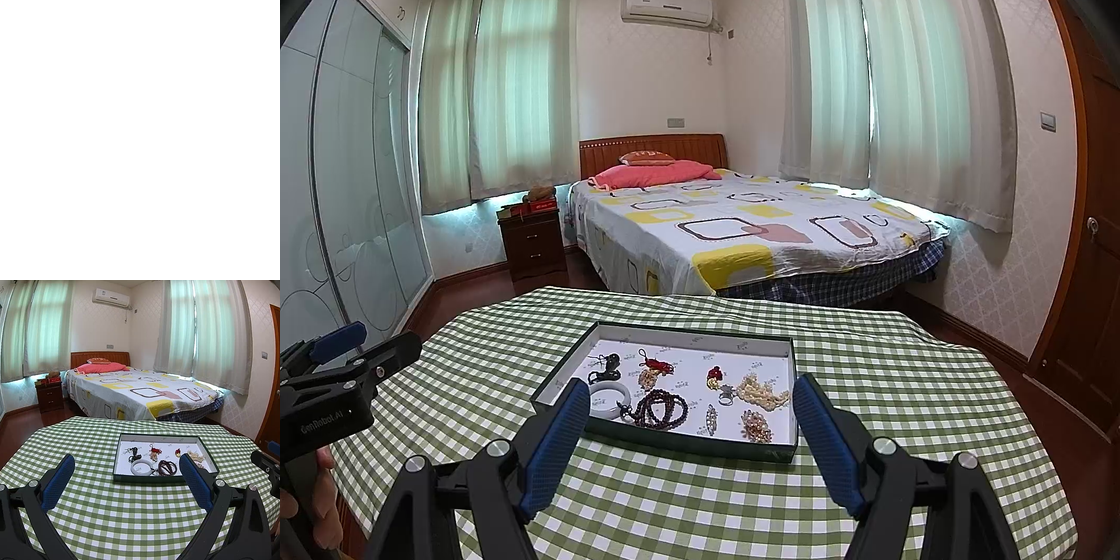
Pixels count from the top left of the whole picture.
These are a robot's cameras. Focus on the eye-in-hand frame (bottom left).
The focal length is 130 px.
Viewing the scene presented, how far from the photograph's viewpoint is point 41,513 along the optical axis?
40mm

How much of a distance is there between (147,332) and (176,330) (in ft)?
2.62

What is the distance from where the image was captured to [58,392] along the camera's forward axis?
6.017ft

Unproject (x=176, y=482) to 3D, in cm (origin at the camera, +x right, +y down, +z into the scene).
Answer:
(10.8, 18.2, 35.0)

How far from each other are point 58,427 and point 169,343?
2.09m

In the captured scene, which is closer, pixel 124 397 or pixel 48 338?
pixel 124 397

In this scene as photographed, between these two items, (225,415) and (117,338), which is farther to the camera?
(117,338)

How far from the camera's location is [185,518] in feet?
0.81

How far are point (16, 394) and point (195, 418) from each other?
9.031ft

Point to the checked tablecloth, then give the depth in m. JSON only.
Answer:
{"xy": [88, 443], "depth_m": 0.481}

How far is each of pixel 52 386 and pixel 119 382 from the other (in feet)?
4.20

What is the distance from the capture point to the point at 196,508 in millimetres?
270

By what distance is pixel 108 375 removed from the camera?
1.70 meters

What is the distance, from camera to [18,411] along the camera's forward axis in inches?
65.30

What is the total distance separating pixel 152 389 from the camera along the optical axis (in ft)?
3.57

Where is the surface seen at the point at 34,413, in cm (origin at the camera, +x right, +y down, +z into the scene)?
(-174.5, -9.7, 170.7)

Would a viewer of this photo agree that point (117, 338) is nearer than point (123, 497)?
No

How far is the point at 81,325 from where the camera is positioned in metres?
1.92
